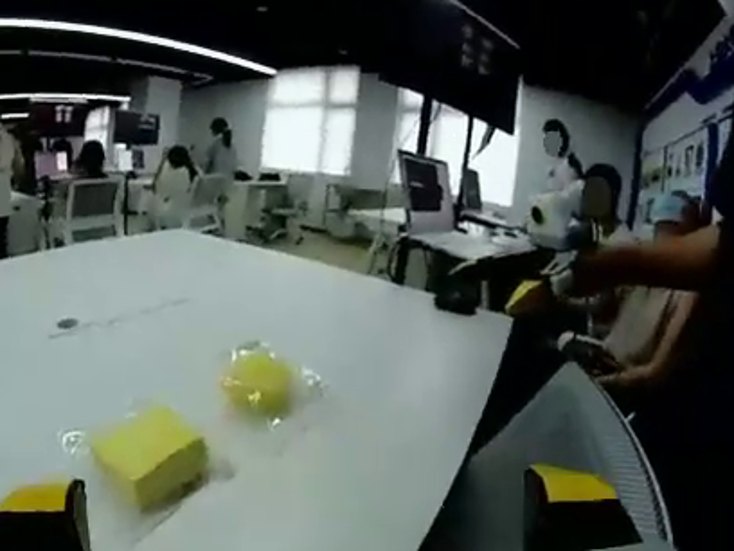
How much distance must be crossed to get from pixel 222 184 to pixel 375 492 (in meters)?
3.409

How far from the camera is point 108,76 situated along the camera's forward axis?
15.749ft

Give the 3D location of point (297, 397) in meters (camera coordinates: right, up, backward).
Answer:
(-0.081, -0.146, -0.436)

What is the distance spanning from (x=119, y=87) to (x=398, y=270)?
6.668m

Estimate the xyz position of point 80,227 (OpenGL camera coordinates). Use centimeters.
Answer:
(-191.1, 36.8, -203.2)

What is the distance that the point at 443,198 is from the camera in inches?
47.52

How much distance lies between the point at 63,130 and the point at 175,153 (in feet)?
3.591

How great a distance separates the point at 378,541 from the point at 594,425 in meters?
0.191

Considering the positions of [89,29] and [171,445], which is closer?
[171,445]

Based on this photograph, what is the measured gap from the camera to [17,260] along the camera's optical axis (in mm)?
714

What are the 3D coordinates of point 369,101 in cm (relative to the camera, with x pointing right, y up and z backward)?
(10.8, 243.8, -498.7)

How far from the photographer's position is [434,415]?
444mm

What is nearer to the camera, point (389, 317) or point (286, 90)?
point (389, 317)

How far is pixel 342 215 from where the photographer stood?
16.990 ft

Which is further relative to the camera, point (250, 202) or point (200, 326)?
point (250, 202)

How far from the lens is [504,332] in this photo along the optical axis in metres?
0.760

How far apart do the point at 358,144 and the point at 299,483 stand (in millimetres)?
5218

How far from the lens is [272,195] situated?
489.0cm

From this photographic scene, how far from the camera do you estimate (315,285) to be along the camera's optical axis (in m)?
0.867

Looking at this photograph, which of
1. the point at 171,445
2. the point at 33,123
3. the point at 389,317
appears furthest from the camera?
the point at 33,123

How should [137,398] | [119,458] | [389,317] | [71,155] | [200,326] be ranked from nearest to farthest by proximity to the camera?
[119,458] < [137,398] < [200,326] < [389,317] < [71,155]

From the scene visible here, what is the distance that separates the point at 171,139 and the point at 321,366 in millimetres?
6526

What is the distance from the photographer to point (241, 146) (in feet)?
18.540
